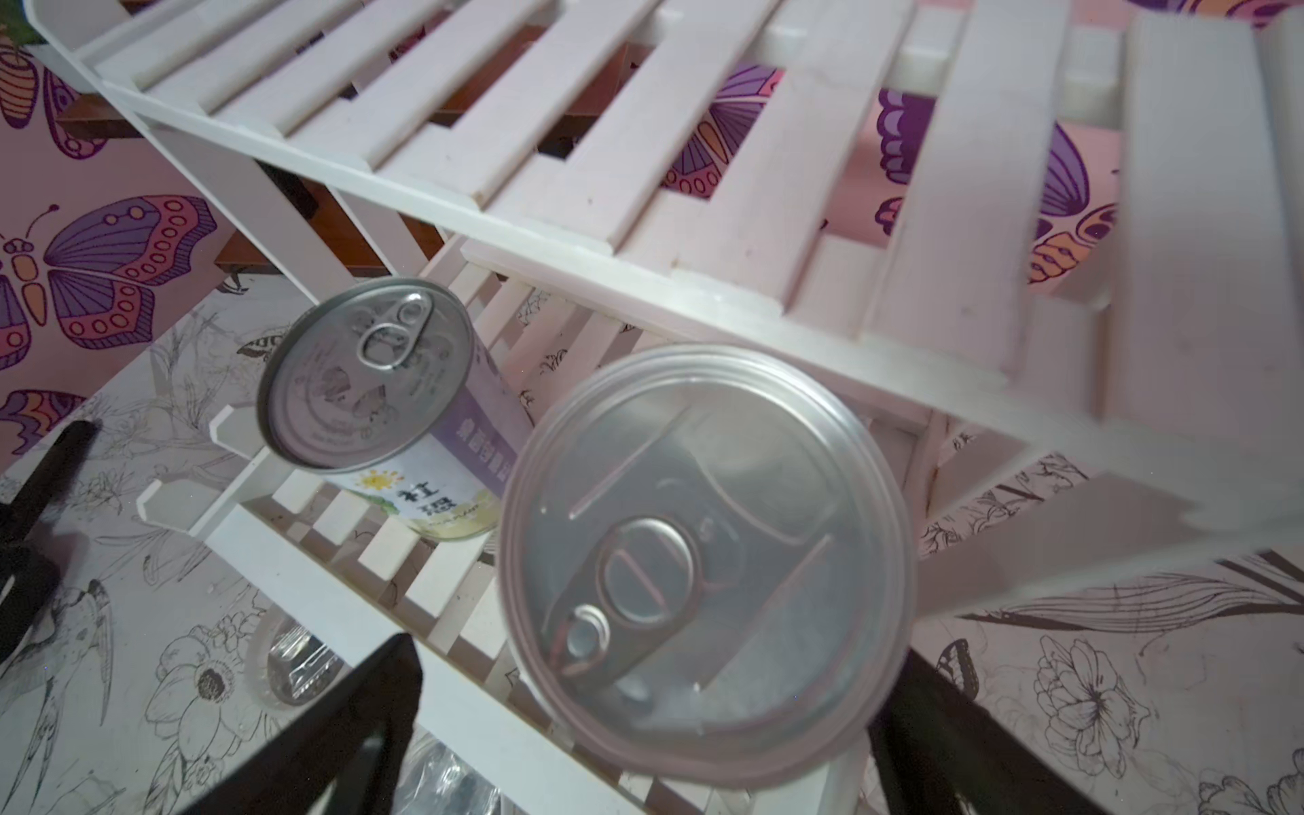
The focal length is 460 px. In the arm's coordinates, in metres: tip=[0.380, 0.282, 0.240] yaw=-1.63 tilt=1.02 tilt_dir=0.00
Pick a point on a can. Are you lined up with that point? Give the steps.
Can: at (391, 411)
Going straight down, the gripper lands at: (643, 662)
Error right in the image ≈ -0.084 m
Error up in the image ≈ 0.068 m
Image right, in the arm's axes = (cos(yaw), sin(yaw)) = (cos(-1.63), sin(-1.63)) = (-0.059, -0.998)
Image up, in the arm's axes = (-sin(yaw), cos(yaw)) = (0.998, -0.059)
Move = error right * image right + error up * image up = -0.084 * (-0.059, -0.998) + 0.068 * (0.998, -0.059) = (0.073, 0.080) m
Goal = tip + move = (0.380, 0.282) + (0.073, 0.080) = (0.453, 0.362) m
Distance to move = sqrt(0.073^2 + 0.080^2) = 0.108 m
Lined up (within 0.02 m)? 0.108 >= 0.02, so no
